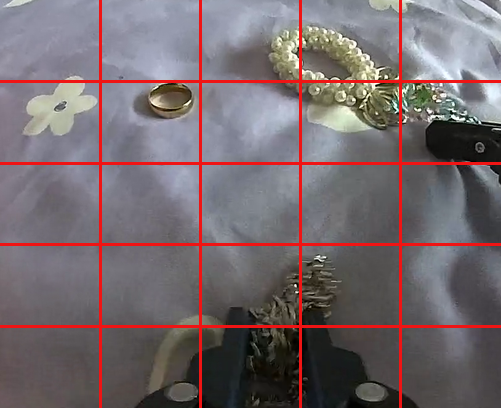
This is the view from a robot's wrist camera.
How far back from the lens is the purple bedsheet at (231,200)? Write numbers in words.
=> fifteen centimetres
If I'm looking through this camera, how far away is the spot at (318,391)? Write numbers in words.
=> eight centimetres
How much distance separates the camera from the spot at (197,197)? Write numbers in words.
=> fifteen centimetres
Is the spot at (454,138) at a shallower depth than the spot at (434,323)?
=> no
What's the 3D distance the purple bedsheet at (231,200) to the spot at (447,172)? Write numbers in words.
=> ten centimetres
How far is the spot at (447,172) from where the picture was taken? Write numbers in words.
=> seventeen centimetres
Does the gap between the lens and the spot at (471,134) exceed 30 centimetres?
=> no
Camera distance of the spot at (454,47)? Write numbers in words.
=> twenty-three centimetres
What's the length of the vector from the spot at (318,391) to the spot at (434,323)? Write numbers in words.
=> six centimetres
